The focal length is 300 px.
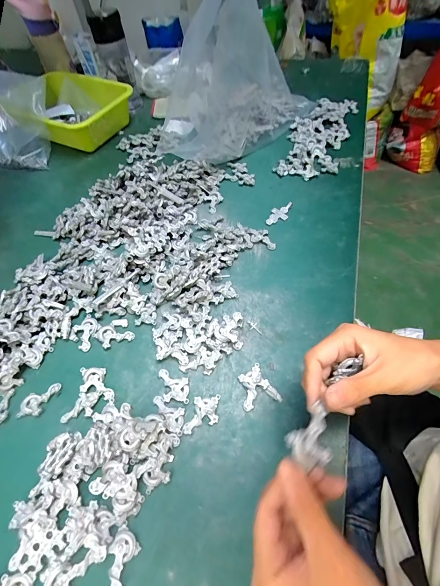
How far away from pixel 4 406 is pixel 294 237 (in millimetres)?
444

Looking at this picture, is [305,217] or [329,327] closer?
[329,327]

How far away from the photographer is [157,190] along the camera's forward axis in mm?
520

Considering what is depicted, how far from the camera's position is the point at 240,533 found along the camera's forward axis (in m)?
0.269

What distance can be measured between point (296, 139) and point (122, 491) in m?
0.633

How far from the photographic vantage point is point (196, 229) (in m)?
0.486

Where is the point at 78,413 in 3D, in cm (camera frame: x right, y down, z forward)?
(-15.9, 13.6, 33.5)

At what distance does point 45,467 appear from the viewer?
299 millimetres

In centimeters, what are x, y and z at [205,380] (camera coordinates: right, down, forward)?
(-1.7, 10.4, 35.1)

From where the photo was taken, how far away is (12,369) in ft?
1.171

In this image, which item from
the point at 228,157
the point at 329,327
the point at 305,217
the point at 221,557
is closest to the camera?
the point at 221,557

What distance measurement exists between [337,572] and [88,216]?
0.527 metres

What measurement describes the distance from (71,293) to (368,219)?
1.492 m

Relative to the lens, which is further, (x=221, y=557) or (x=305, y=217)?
(x=305, y=217)

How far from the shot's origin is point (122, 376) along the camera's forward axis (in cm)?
36.3

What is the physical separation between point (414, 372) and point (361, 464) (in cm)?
24.7

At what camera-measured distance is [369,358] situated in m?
0.229

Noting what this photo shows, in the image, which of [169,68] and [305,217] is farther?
[169,68]

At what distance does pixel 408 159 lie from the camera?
5.557ft

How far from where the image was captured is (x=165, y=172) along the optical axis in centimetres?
53.7

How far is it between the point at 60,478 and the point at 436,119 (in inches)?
82.36

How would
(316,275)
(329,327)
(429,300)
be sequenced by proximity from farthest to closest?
(429,300) > (316,275) > (329,327)

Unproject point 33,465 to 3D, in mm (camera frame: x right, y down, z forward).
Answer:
(-198, 184, 316)
